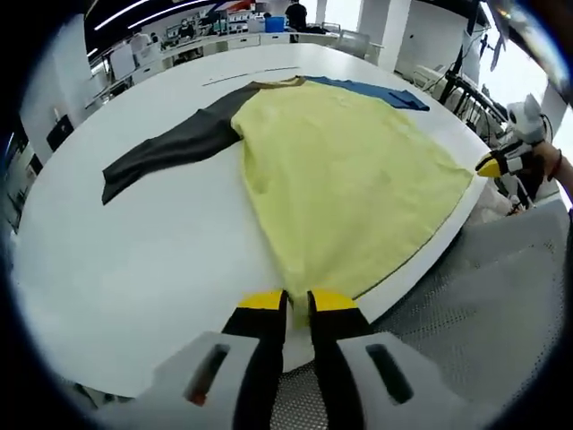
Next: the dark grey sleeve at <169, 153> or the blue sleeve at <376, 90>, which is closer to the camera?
the dark grey sleeve
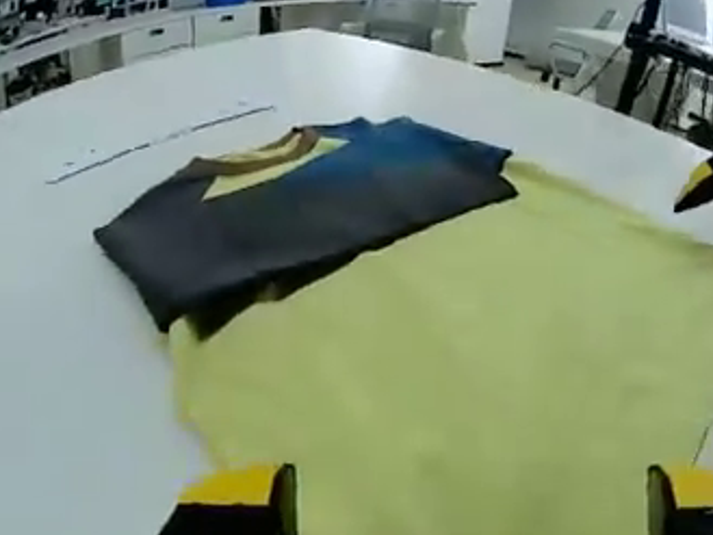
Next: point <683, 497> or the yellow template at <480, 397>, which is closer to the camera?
point <683, 497>
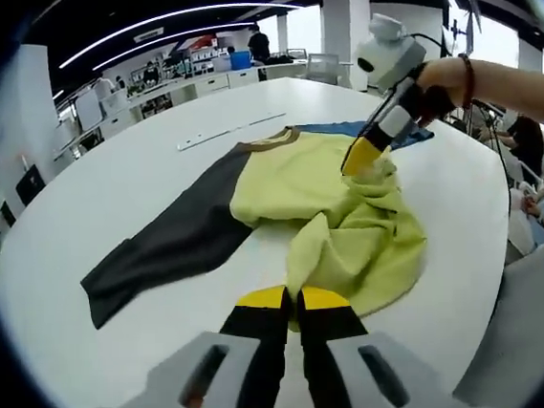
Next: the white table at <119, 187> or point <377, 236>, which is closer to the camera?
point <377, 236>
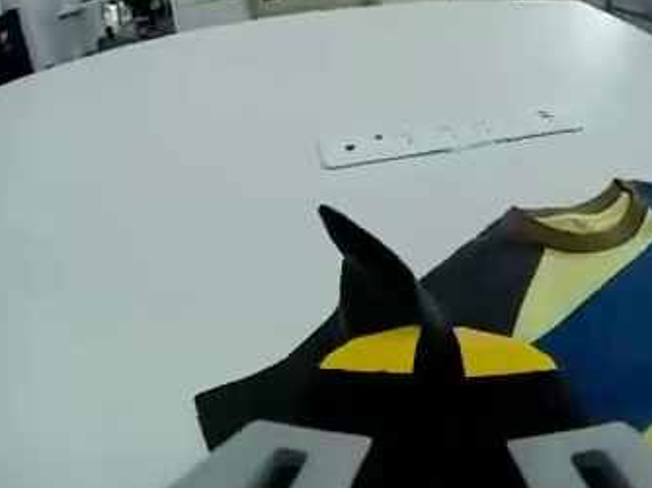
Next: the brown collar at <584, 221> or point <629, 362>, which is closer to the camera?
point <629, 362>
